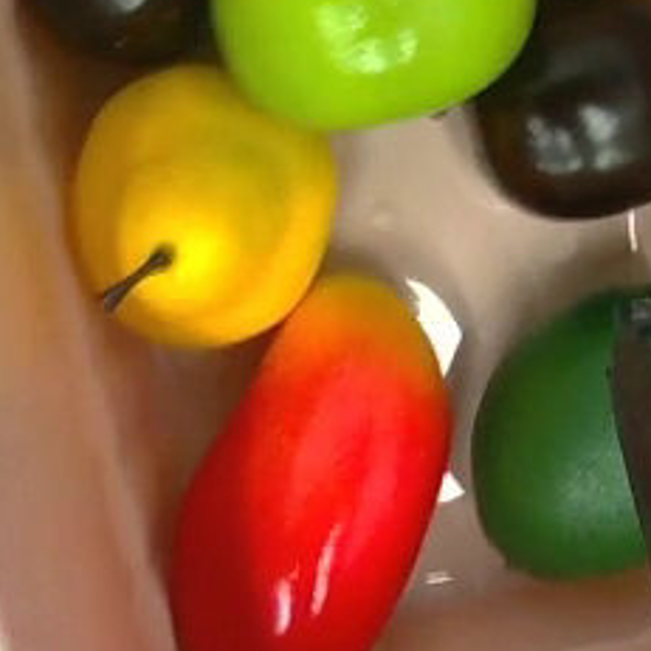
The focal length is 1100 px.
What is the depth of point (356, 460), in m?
0.281
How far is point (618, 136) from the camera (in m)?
0.282
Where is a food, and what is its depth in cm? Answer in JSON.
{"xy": [311, 497], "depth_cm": 27.8}
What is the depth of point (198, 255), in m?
0.251
